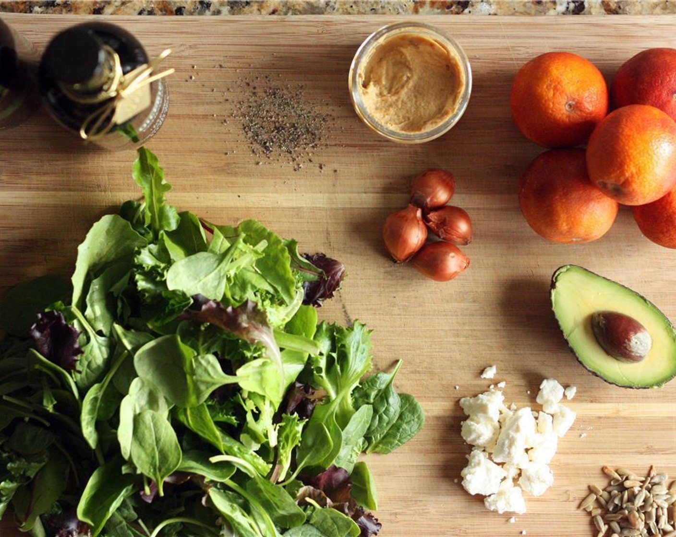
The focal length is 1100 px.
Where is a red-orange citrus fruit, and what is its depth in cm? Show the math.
Pixel: (558, 99)
Edges: (517, 127), (600, 72)
Span in the image = √((600 − 517)² + (127 − 72)²) = 100 px
True span ≈ 6.5 cm
Distance = focal length × true span ÷ span in the image = 1100 × 6.5 ÷ 100 = 71.5 cm
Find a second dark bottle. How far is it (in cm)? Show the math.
Pixel: (102, 86)
Edges: (53, 39), (154, 133)
Span in the image = √((154 − 53)² + (133 − 39)²) = 138 px
True span ≈ 8.5 cm
Distance = focal length × true span ÷ span in the image = 1100 × 8.5 ÷ 138 = 67.8 cm
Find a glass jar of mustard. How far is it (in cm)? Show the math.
Pixel: (409, 82)
Edges: (353, 60), (466, 103)
Span in the image = √((466 − 353)² + (103 − 60)²) = 121 px
True span ≈ 8.2 cm
Distance = focal length × true span ÷ span in the image = 1100 × 8.2 ÷ 121 = 74.5 cm
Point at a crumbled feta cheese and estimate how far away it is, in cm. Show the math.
Pixel: (513, 444)
Edges: (485, 504), (545, 379)
Span in the image = √((545 − 485)² + (504 − 379)²) = 139 px
True span ≈ 9.5 cm
Distance = focal length × true span ÷ span in the image = 1100 × 9.5 ÷ 139 = 75.2 cm
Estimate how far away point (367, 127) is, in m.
0.764
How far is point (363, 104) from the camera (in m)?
0.742
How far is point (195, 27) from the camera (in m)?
0.762
